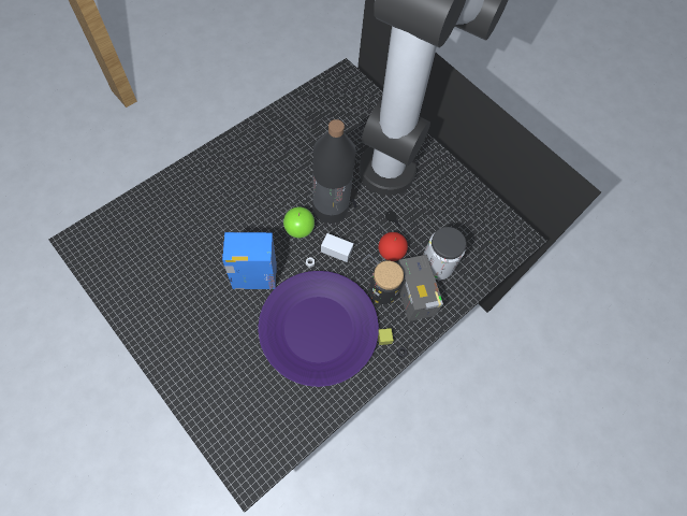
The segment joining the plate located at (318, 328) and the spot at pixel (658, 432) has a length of 1.32 m.
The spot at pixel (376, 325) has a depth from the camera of 1.16 m.
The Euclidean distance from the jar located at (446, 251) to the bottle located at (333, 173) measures 0.29 m.
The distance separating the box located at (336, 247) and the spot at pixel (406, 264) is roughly 0.17 m.
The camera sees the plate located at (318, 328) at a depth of 1.17 m.
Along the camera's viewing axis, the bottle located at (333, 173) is 1.09 m out.
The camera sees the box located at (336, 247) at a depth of 1.22 m.
